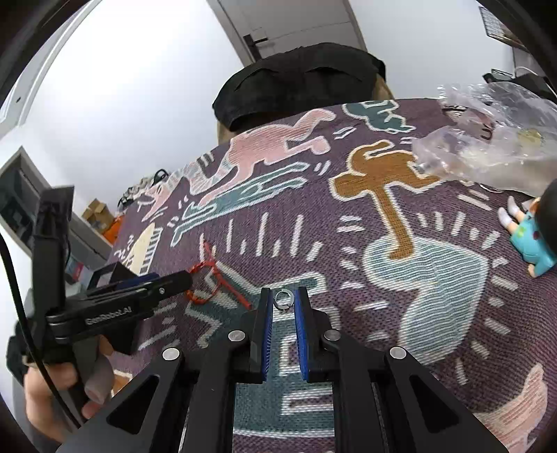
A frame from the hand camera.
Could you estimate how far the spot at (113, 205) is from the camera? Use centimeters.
approximately 184.4 cm
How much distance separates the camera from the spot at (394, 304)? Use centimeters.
approximately 13.8 cm
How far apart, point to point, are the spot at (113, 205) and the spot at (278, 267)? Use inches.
approximately 100.0 in
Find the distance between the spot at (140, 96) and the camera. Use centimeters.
approximately 111.0 cm
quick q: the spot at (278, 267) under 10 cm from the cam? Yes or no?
no
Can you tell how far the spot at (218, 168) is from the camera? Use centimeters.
approximately 39.3 cm
